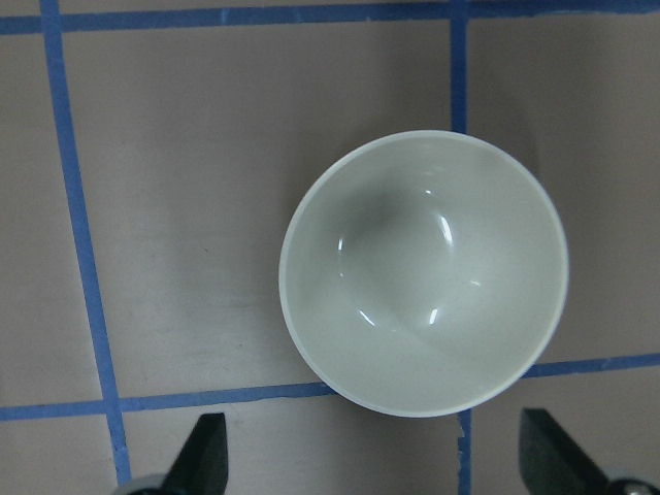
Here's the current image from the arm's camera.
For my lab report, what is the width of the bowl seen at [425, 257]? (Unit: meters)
I'd put it at 0.154 m.

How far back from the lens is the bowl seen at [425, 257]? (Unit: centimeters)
About 31.2 cm.

